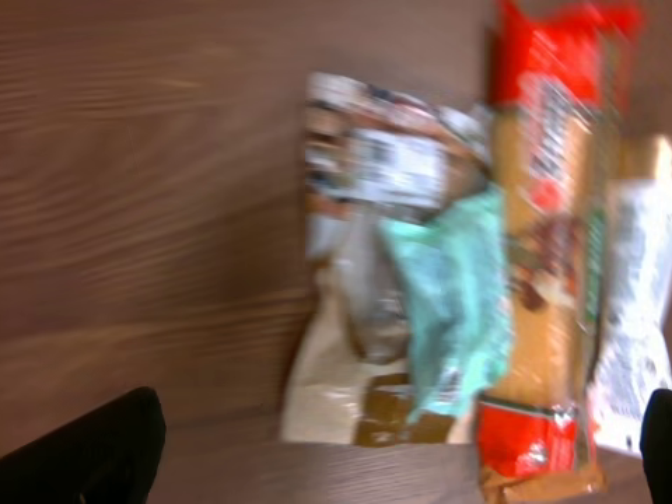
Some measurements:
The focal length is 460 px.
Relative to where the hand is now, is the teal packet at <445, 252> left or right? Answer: Right
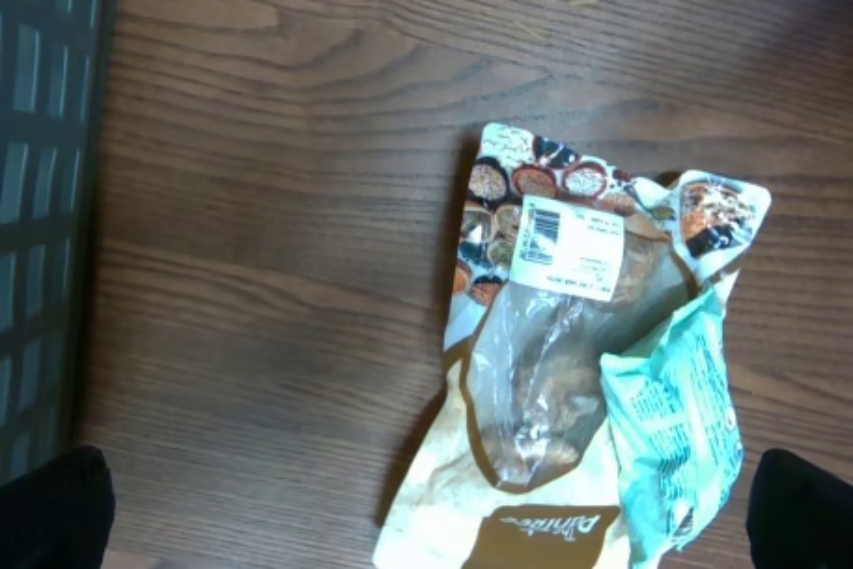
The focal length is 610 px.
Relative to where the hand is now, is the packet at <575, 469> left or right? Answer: Right
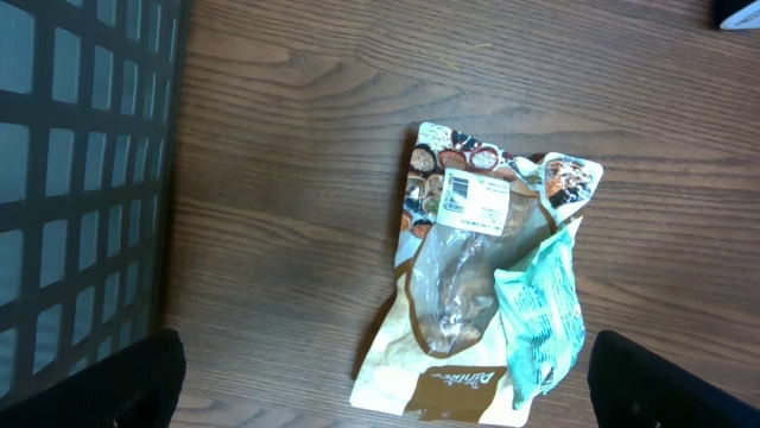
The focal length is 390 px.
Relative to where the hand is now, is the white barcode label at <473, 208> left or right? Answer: Right
